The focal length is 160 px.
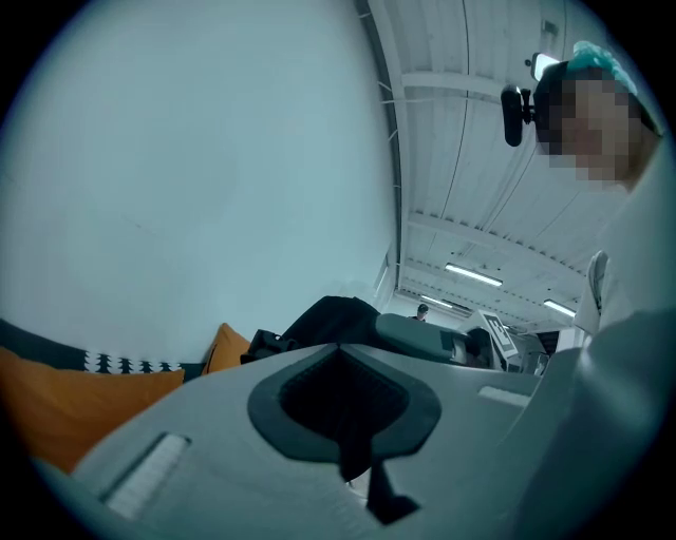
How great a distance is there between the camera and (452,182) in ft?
5.000

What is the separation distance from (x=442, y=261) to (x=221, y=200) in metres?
3.949

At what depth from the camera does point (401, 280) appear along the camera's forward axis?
5.321 m

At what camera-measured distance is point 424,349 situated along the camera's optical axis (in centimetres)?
11.5

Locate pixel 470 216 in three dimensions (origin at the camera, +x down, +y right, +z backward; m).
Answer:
(-0.723, 1.910, -1.792)

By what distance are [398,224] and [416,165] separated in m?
1.148

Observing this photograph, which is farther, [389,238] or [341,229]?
[389,238]

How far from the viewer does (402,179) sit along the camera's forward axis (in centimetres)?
166.9

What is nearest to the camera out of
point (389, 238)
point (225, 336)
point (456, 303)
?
point (225, 336)

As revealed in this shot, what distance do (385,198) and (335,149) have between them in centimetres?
113.0

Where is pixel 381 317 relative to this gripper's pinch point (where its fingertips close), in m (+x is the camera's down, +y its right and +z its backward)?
(-0.006, 0.035, -0.031)

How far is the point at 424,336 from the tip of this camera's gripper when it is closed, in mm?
72

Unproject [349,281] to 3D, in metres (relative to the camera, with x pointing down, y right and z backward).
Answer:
(0.129, 0.131, -1.514)

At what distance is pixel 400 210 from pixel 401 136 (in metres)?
1.190

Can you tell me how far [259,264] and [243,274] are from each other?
7.6cm

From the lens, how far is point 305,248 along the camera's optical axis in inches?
32.26

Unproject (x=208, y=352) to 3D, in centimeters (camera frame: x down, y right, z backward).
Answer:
(32.6, -48.3, -46.7)

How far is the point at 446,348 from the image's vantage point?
11.4 cm

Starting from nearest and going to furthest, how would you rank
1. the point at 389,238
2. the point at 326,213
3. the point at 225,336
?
1. the point at 225,336
2. the point at 326,213
3. the point at 389,238

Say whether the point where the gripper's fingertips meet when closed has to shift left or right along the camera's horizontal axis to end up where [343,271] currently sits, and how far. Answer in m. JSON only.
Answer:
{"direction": "right", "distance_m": 0.063}

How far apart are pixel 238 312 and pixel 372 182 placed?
1.388 meters

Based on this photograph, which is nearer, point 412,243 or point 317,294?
point 317,294

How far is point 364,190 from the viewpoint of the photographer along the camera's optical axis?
1214mm

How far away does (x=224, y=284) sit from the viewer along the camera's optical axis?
48.5 cm

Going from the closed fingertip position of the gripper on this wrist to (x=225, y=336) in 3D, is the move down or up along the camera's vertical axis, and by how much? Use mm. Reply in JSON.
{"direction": "down", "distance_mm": 199}

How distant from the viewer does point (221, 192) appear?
0.387 metres
